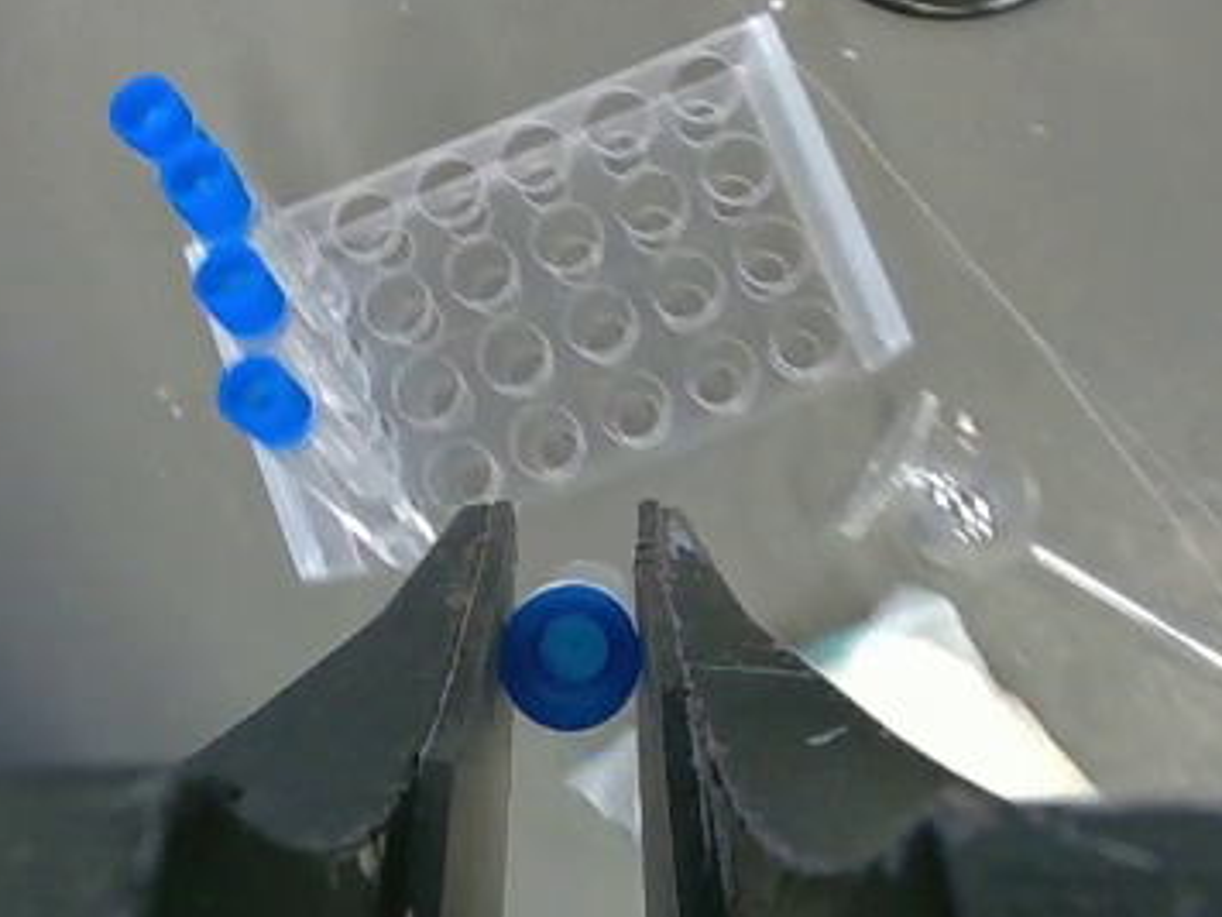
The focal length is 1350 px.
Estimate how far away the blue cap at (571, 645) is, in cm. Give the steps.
Physical size ≈ 1.3 cm
Edge pixels: (571, 585), (571, 729)
Size in pixels = 729 - 585 = 144 px
Distance = focal length · physical size / size in pixels = 1350 · 1.3 / 144 = 12.2 cm
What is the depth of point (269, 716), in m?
0.089
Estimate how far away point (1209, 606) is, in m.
0.288
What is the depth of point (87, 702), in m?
0.308
